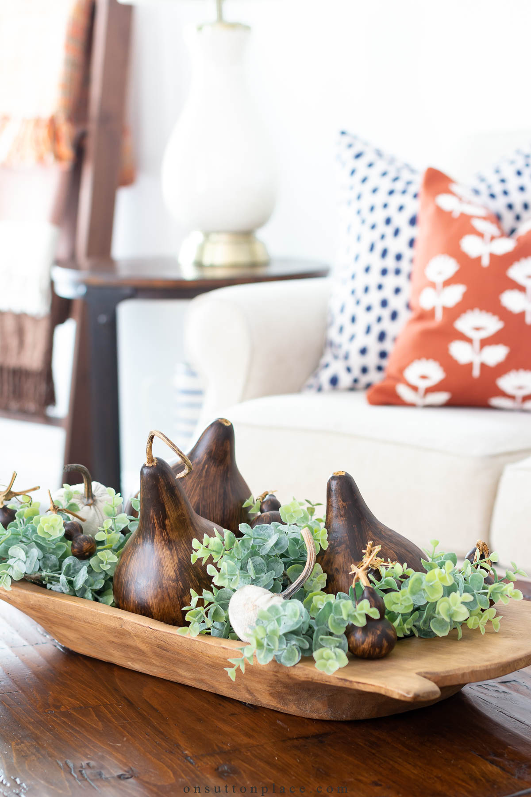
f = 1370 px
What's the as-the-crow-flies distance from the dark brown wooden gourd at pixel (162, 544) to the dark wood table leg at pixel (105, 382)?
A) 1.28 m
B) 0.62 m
A) 1.28 m
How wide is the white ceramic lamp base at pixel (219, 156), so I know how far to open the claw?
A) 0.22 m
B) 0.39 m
A) 0.22 m
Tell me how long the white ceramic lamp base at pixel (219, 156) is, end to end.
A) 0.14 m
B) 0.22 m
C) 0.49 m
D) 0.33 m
C) 0.49 m
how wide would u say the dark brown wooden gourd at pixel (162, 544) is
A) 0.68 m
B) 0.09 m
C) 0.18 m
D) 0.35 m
B) 0.09 m
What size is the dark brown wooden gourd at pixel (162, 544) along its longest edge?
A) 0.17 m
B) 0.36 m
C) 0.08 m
A) 0.17 m
